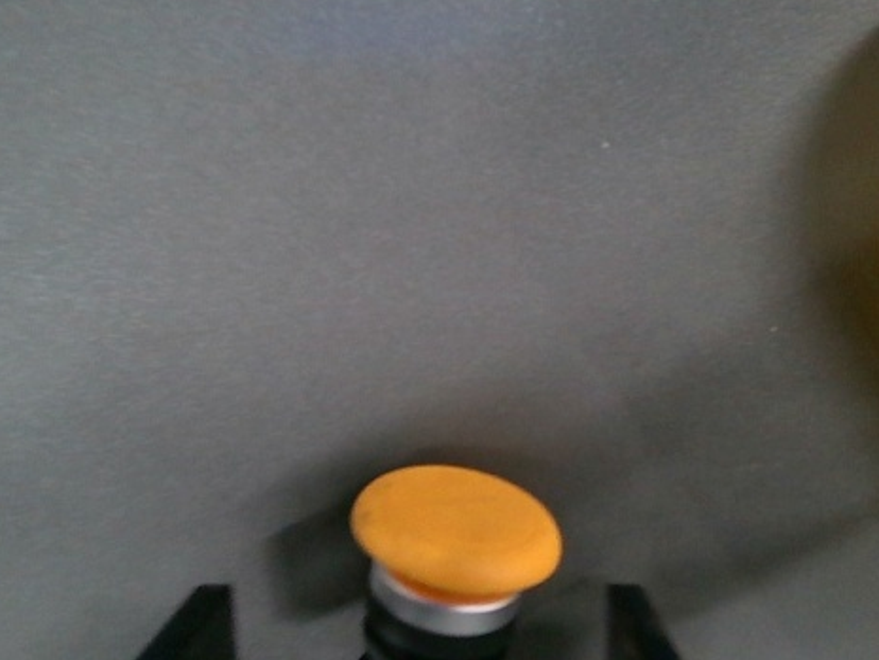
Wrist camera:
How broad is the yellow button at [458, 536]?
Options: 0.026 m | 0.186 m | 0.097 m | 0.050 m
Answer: 0.026 m
